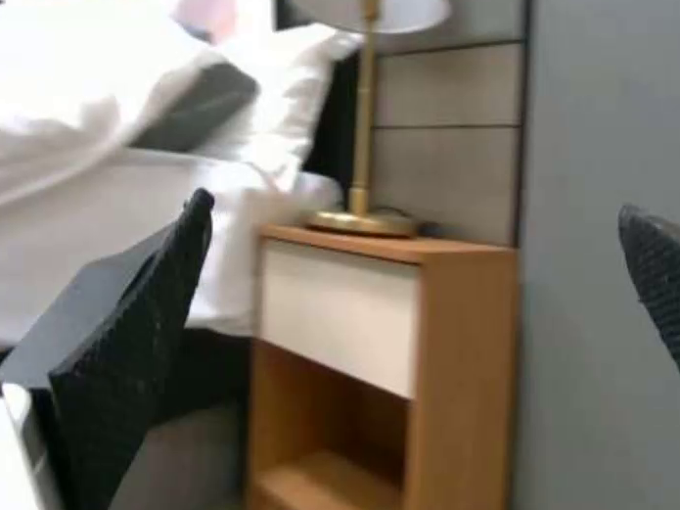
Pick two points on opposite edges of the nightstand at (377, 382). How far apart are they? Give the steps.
Real span ≈ 49.0 cm
Endpoints: (252, 376), (513, 390)
Apparent span = √((513 - 252)² + (390 - 376)²) = 261 px
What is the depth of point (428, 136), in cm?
104.5
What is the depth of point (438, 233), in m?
1.029
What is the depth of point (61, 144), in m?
0.582
